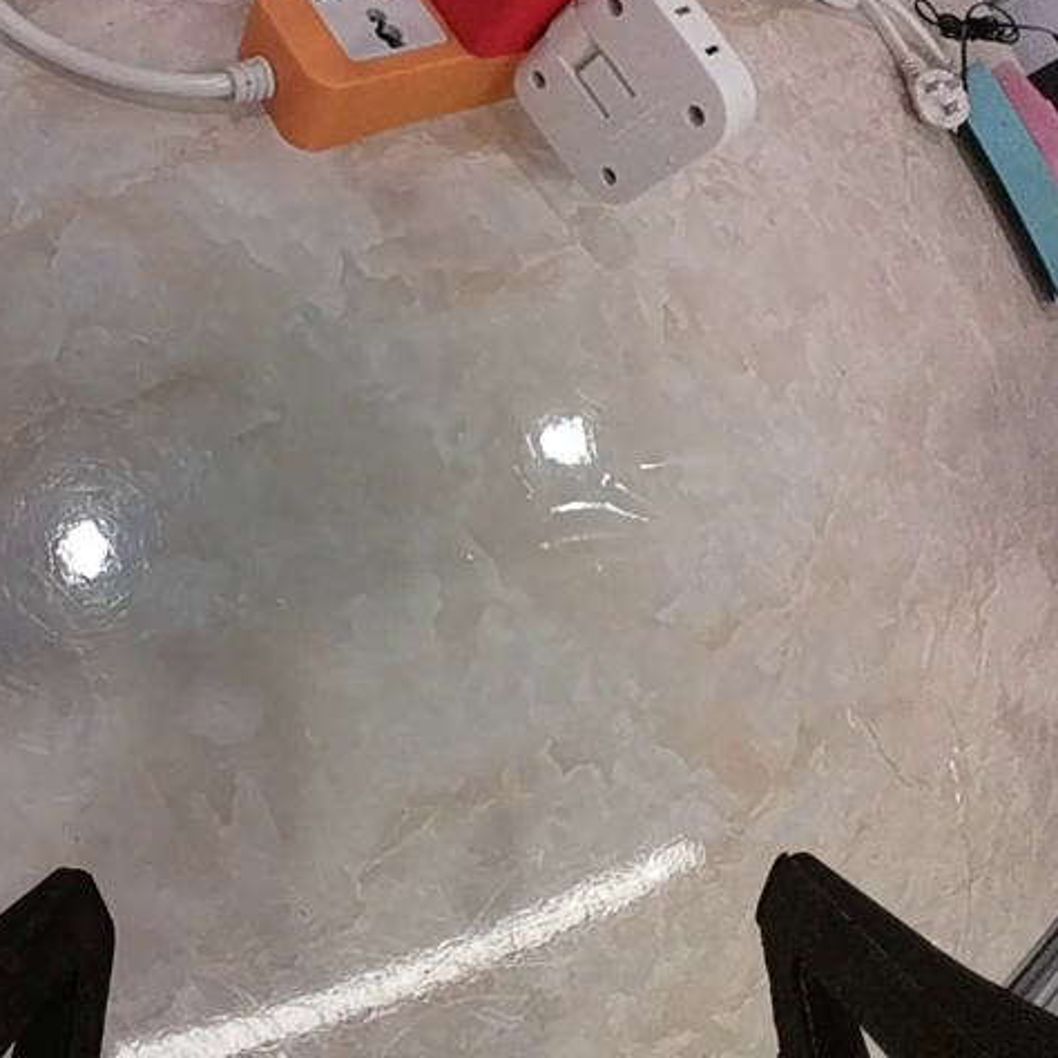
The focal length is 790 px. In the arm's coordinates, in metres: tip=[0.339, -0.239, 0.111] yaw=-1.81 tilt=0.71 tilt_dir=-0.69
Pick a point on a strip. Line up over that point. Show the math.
Strip: at (353, 50)
Where the gripper would land: (288, 794)
Error right in the picture ≈ 0.007 m
Error up in the picture ≈ 0.196 m
Picture right, in the arm's axes = (cos(yaw), sin(yaw)) = (cos(-1.81), sin(-1.81)) = (-0.237, -0.972)
Picture up, in the arm's axes = (-sin(yaw), cos(yaw)) = (0.972, -0.237)
Move = error right * picture right + error up * picture up = 0.007 * (-0.237, -0.972) + 0.196 * (0.972, -0.237) = (0.189, -0.053) m
Goal = tip + move = (0.339, -0.239) + (0.189, -0.053) = (0.528, -0.292) m
Length of the move = sqrt(0.189^2 + (-0.053)^2) = 0.196 m
Lined up already (within 0.02 m)? 0.196 >= 0.02, so no
